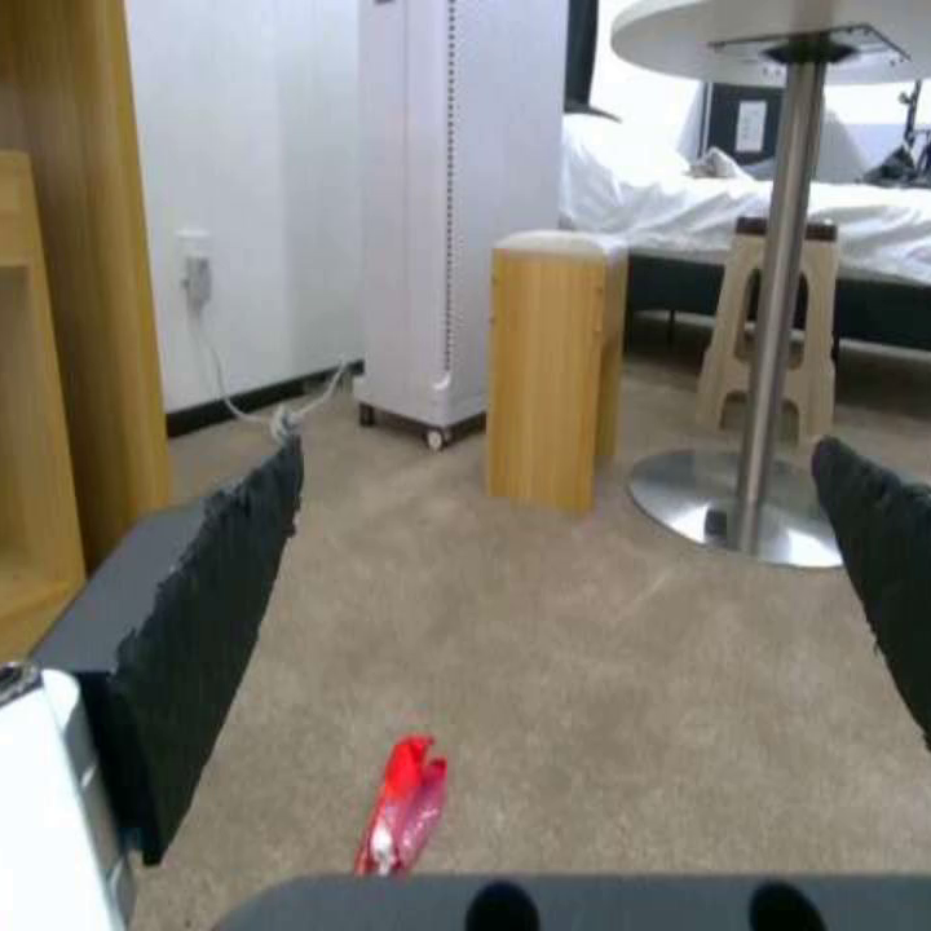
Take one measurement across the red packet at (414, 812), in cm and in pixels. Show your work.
Actual size ≈ 6.7 cm
Opposite edges: (377, 800), (439, 820)
Apparent size = √((439 − 377)² + (820 − 800)²) = 65 px
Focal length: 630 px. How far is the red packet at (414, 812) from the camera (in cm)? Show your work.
Depth = focal length × actual size ÷ apparent size = 630 × 6.7 ÷ 65 = 64.9 cm
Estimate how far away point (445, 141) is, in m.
1.40
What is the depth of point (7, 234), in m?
0.68
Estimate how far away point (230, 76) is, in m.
1.57
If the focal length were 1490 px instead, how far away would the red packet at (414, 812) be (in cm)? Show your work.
Depth = focal length × actual size ÷ apparent size = 1490 × 6.7 ÷ 65 = 153.6 cm
